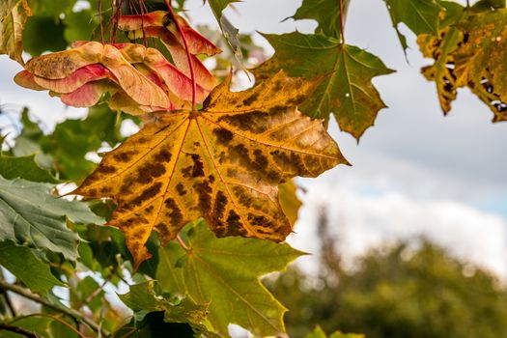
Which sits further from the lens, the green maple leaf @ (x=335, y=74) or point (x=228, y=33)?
the green maple leaf @ (x=335, y=74)
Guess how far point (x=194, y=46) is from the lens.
48.9 centimetres
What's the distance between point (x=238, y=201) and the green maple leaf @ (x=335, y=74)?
14.2 centimetres
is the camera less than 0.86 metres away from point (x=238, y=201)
yes
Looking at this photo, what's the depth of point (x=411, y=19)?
59.6 centimetres
